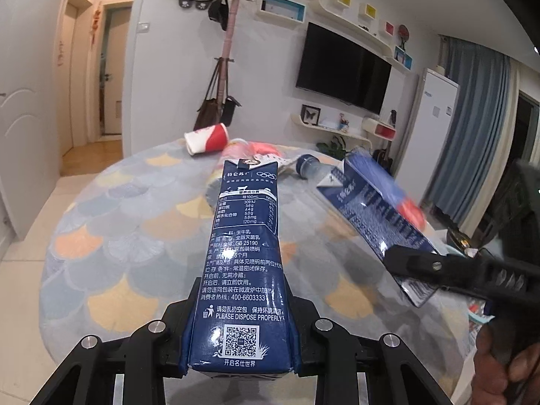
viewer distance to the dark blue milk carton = 9.6 cm.
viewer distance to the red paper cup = 38.1 cm.
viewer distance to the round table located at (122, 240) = 20.6 cm.
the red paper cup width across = 7.7 cm.
